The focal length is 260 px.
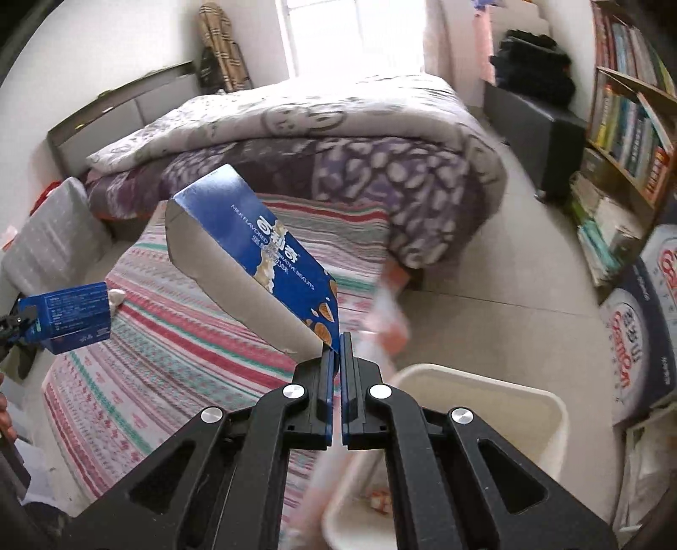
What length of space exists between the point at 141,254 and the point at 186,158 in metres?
0.335

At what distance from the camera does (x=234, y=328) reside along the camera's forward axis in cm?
31.6

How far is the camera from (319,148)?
46.1 centimetres

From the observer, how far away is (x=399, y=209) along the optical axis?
0.418 m

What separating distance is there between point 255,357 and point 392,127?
45.1 centimetres

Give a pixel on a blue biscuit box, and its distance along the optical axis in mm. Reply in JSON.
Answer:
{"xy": [258, 258], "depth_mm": 93}

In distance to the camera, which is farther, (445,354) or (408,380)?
(445,354)

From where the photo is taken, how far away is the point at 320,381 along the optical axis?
87 mm

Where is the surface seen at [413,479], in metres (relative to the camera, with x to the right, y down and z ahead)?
(0.016, 0.045, 0.043)

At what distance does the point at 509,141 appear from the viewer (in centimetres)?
112.9

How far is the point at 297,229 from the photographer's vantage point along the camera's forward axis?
436mm

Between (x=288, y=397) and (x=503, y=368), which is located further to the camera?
(x=503, y=368)

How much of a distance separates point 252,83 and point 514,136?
2.522m

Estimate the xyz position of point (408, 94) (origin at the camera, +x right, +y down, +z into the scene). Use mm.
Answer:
(169, -438, 502)

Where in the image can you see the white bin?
(546, 427)

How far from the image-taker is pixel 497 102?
1.219 metres

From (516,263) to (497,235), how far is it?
0.436 feet

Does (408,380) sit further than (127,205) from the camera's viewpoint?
No

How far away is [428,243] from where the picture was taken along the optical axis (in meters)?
0.422
